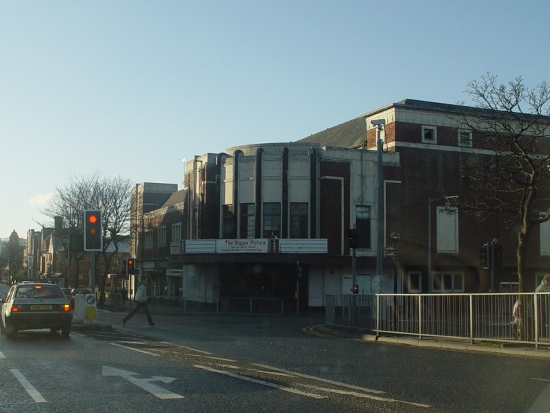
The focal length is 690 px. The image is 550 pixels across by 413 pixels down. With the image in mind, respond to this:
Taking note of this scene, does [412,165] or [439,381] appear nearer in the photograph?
[439,381]

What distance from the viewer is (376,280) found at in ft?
82.6

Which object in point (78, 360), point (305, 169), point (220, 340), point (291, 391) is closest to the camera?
point (291, 391)

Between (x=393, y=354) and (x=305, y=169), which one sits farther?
(x=305, y=169)

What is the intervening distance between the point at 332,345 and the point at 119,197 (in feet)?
142

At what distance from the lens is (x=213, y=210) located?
45820 millimetres

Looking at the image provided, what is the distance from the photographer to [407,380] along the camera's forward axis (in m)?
10.9

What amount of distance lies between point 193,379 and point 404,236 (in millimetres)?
35753

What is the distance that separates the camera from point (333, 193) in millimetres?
43697

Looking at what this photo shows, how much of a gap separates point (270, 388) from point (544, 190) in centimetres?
4114

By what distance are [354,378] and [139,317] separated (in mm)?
24714

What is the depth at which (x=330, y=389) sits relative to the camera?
31.5ft

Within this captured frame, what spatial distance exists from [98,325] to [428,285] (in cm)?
2693

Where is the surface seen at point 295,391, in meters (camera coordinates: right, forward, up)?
(0.28, 9.46, -2.53)

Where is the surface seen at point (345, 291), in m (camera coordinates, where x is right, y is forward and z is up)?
(4.45, 43.74, -5.35)

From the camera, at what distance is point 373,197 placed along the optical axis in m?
44.7

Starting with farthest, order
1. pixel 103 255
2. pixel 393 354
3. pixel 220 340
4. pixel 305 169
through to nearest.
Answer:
pixel 103 255 > pixel 305 169 > pixel 220 340 > pixel 393 354

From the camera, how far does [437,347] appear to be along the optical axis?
18.4 metres

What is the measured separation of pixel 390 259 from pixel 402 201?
13.8ft

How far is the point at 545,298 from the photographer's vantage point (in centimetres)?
1616

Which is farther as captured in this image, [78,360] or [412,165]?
[412,165]

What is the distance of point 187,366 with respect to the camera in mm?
12201

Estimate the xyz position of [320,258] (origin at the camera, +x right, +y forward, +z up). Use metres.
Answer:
(2.76, 41.90, -3.16)
